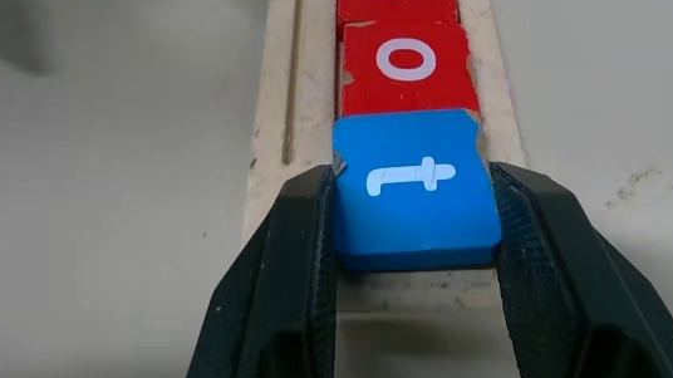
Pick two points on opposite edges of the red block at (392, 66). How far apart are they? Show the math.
True span ≈ 2.9 cm
Opposite edges: (341, 69), (468, 64)
Apparent span = √((468 - 341)² + (69 - 64)²) = 127 px
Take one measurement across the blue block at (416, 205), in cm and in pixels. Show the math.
True span ≈ 3.0 cm
Opposite edges: (409, 113), (421, 268)
Apparent span = √((421 - 409)² + (268 - 113)²) = 155 px
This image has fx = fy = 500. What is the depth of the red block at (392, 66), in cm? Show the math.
Distance = focal length · true span / apparent span = 500 · 2.9 / 127 = 11.4 cm
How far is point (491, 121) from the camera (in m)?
0.114
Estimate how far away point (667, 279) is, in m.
0.097
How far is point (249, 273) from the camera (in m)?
0.066
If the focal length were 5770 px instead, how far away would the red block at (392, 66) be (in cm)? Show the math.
Distance = focal length · true span / apparent span = 5770 · 2.9 / 127 = 131.8 cm
